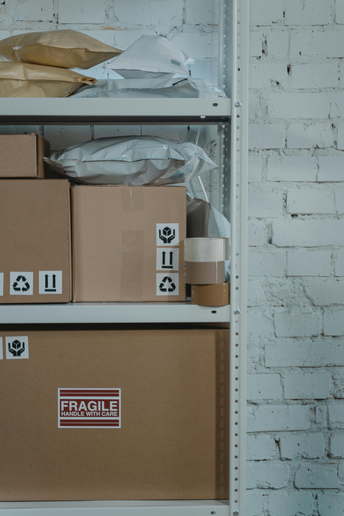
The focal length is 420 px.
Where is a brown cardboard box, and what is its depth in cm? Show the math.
Pixel: (128, 242)
Opposite edges: (126, 186), (130, 300)
Span in pixels = sqrt((130 - 126)^2 + (300 - 186)^2) = 114 px
True span ≈ 28.4 cm
Distance = focal length * true span / span in pixels = 420 * 28.4 / 114 = 104.6 cm
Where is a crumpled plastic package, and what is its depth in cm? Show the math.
Pixel: (132, 160)
Opposite edges: (44, 160), (213, 162)
Span in pixels = sqrt((213 - 44)^2 + (162 - 160)^2) = 169 px
True span ≈ 42.5 cm
Distance = focal length * true span / span in pixels = 420 * 42.5 / 169 = 105.6 cm
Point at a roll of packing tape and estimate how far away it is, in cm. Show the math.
Pixel: (206, 250)
Opposite edges: (184, 250), (229, 249)
Span in pixels = sqrt((229 - 184)^2 + (250 - 249)^2) = 45 px
True span ≈ 10.5 cm
Distance = focal length * true span / span in pixels = 420 * 10.5 / 45 = 98.0 cm
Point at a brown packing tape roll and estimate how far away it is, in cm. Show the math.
Pixel: (204, 272)
Opposite edges: (185, 272), (224, 272)
Span in pixels = 224 - 185 = 39 px
True span ≈ 9.2 cm
Distance = focal length * true span / span in pixels = 420 * 9.2 / 39 = 99.1 cm
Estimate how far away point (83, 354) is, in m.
1.053
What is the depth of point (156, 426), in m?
1.054
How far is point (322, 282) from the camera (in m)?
1.424
